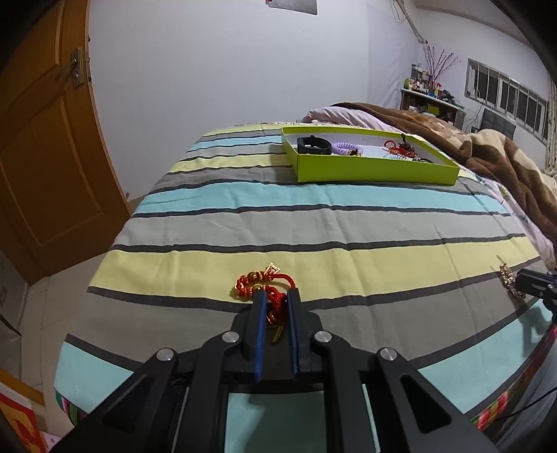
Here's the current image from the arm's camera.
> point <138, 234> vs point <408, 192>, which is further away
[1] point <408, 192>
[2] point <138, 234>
[1]
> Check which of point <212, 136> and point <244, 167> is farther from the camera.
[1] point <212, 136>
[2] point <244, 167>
[1]
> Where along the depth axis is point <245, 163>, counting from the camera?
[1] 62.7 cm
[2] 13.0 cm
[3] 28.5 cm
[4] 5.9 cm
[3]
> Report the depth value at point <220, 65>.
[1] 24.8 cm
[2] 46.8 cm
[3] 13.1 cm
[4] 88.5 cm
[4]
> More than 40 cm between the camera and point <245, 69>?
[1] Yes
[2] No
[1]
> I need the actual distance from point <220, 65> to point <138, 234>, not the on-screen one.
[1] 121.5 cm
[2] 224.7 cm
[1]
